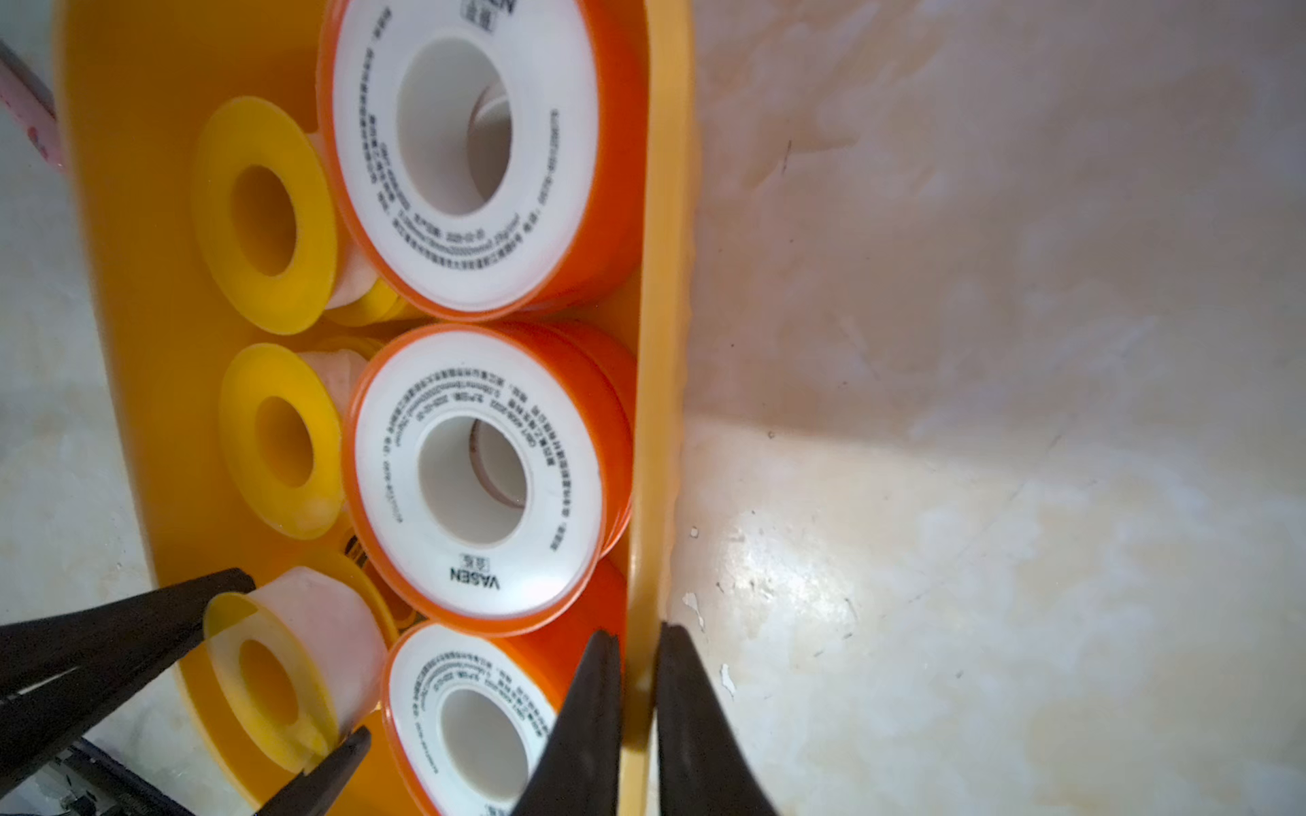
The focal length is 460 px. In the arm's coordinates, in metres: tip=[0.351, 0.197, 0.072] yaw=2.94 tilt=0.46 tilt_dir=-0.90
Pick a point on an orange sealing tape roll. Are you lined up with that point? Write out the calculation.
Orange sealing tape roll: at (473, 695)
Going straight down, the gripper lands at: (642, 659)
Error right in the image ≈ -0.056 m
Error up in the image ≈ -0.036 m
Image right, in the arm's axes = (cos(yaw), sin(yaw)) = (cos(2.94), sin(2.94)) = (-0.980, 0.200)
Image up, in the arm's axes = (-sin(yaw), cos(yaw)) = (-0.200, -0.980)
Move = error right × image right + error up × image up = -0.056 × (-0.980, 0.200) + (-0.036) × (-0.200, -0.980) = (0.062, 0.024) m
Goal = tip + move = (0.351, 0.197) + (0.062, 0.024) = (0.413, 0.221) m
Length of the move = √(0.062² + 0.024²) = 0.066 m
Lined up (within 0.02 m)? 0.066 ≥ 0.02, so no
